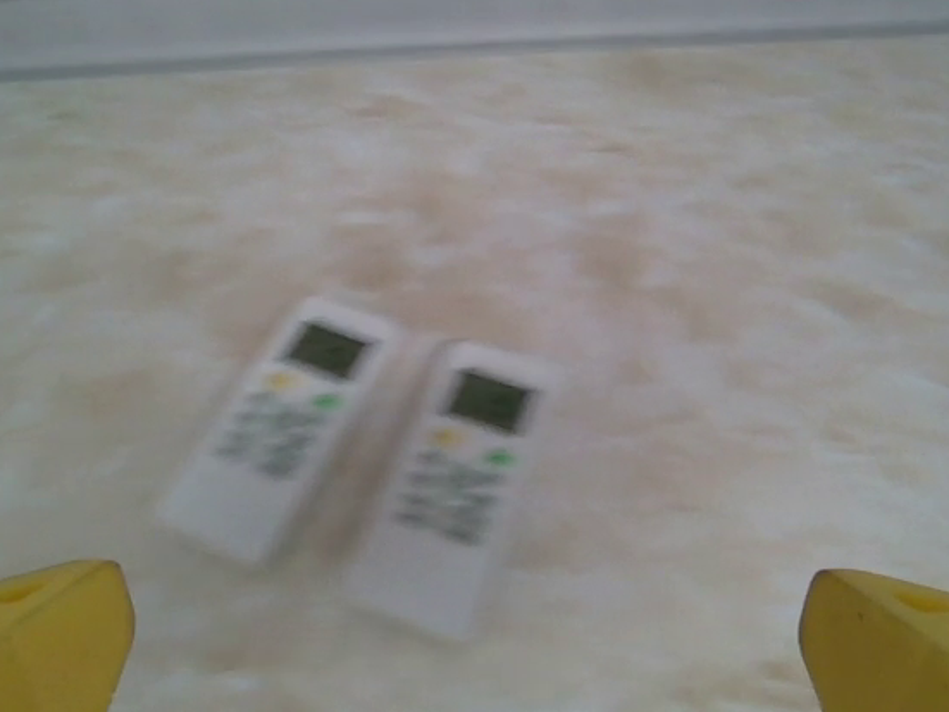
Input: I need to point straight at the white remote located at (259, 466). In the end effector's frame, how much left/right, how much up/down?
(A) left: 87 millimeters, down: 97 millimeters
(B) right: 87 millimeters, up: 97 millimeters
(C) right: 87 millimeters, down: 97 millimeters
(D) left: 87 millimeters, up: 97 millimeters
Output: A
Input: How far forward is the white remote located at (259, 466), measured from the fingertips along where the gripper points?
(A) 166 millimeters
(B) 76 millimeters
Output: A
